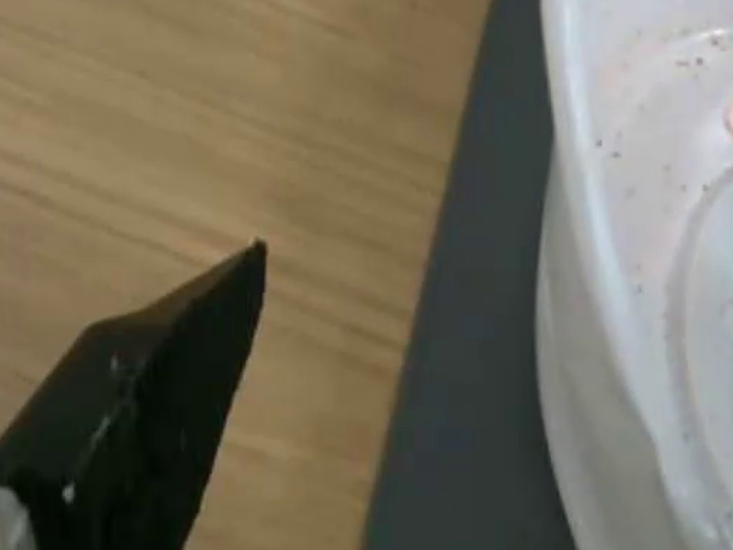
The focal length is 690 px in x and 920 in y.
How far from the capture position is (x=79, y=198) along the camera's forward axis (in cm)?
20.0

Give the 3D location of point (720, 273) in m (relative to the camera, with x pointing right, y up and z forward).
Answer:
(0.107, 0.000, 0.193)

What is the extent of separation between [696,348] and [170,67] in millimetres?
168

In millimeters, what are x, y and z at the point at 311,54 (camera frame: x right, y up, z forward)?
(-16, 52, 221)

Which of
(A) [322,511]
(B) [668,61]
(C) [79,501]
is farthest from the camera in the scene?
(B) [668,61]

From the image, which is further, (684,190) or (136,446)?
(684,190)

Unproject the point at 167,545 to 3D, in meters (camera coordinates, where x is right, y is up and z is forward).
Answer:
(-0.027, -0.028, 0.100)

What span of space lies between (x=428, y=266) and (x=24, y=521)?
13.0 centimetres

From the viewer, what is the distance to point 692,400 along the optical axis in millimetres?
181

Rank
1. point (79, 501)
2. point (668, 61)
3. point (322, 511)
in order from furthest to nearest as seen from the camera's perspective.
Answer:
point (668, 61) > point (322, 511) > point (79, 501)

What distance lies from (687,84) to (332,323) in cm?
12.3

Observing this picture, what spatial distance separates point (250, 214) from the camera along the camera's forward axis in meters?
0.200

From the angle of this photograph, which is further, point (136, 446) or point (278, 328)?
point (278, 328)

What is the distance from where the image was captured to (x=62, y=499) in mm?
80

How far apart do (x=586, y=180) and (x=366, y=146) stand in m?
0.111

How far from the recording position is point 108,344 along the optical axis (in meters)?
0.100

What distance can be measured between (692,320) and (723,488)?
0.122ft

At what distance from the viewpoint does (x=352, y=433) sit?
178 mm

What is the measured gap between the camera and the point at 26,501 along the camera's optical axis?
82mm

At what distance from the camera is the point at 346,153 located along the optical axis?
8.20 inches

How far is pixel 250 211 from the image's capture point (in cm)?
20.1

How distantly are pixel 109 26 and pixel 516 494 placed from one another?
158 millimetres

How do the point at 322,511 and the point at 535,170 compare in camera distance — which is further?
the point at 535,170
